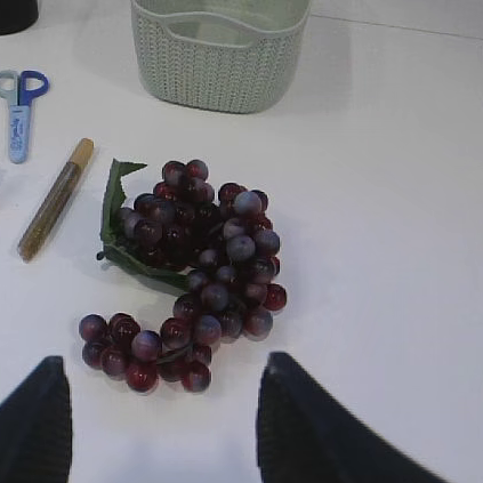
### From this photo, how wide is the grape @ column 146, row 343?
My estimate is 1.7 cm.

